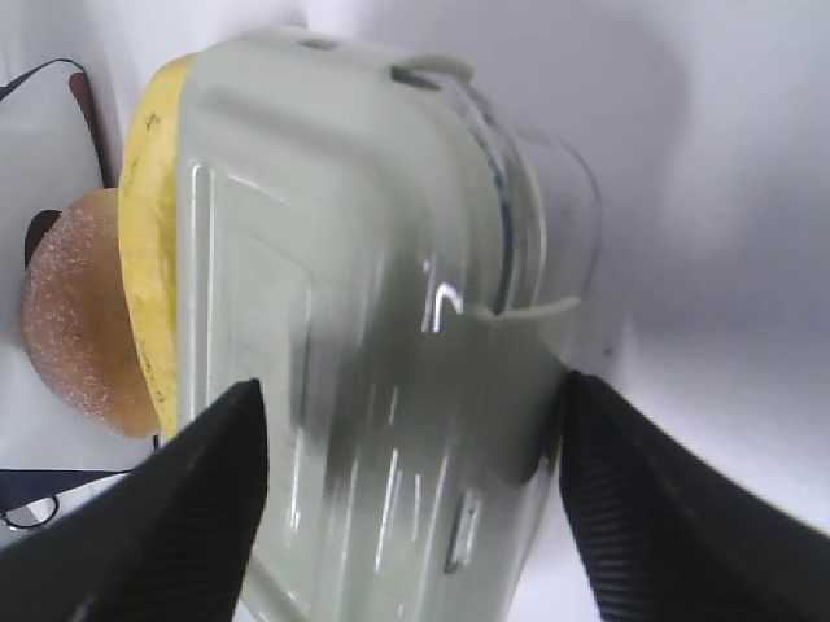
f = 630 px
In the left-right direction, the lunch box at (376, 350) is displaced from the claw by 6 mm to the left.
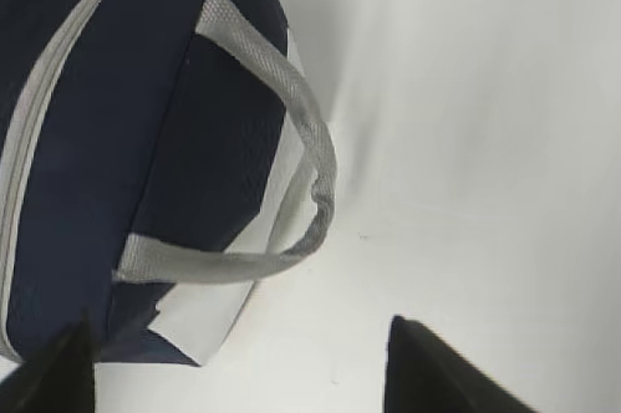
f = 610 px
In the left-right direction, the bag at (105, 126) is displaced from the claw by 52 mm to the left.
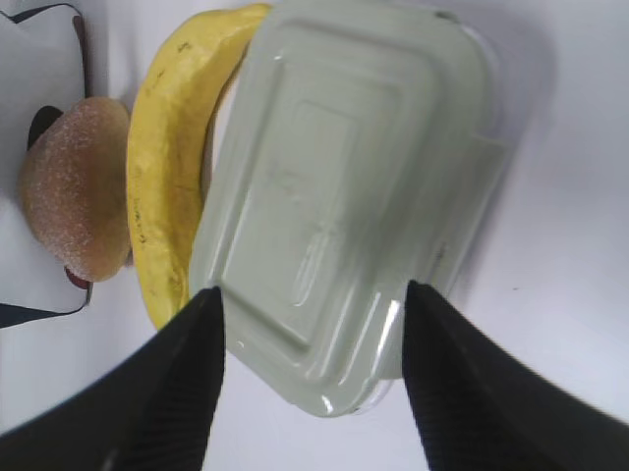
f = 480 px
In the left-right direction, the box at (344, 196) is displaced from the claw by 12 mm to the right.
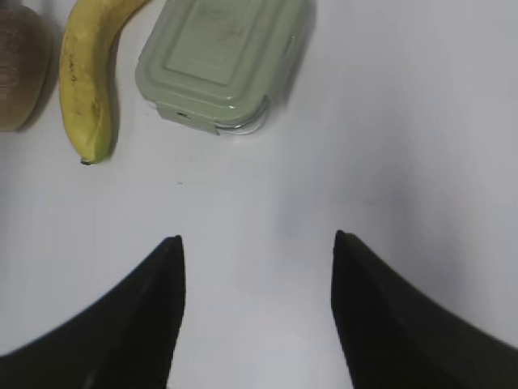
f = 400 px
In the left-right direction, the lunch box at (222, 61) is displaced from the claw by 20 mm to the left.
